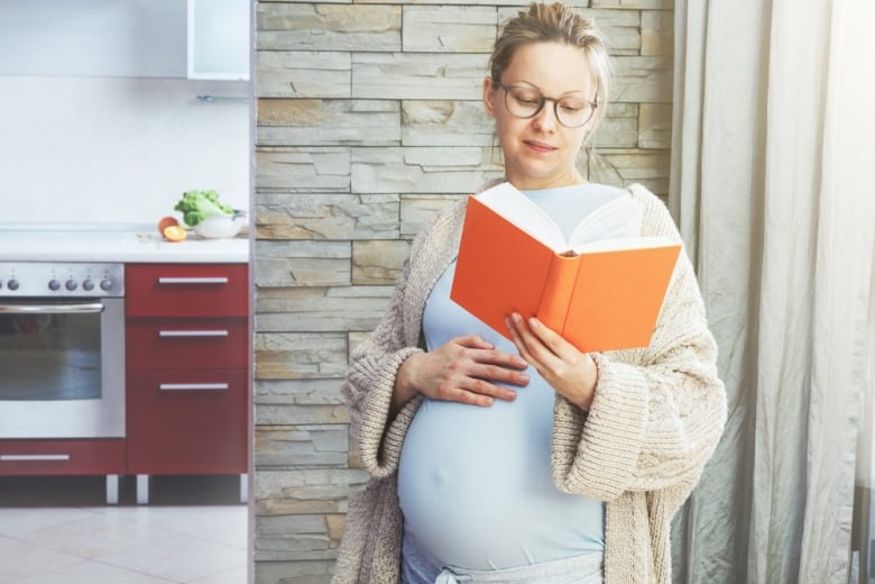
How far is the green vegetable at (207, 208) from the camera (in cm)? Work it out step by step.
Edge pixels: (184, 222), (231, 207)
Real size ≈ 19.6 cm
Size in the image = √((231 - 184)² + (222 - 207)²) = 49 px
Focal length ≈ 1050 px
Distance from the camera = focal length · real size / size in the image = 1050 · 19.6 / 49 = 420.0 cm
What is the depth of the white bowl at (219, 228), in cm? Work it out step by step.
Edge pixels: (194, 226), (244, 226)
Real size ≈ 19.5 cm
Size in the image = 244 - 194 = 50 px
Distance from the camera = focal length · real size / size in the image = 1050 · 19.5 / 50 = 409.5 cm
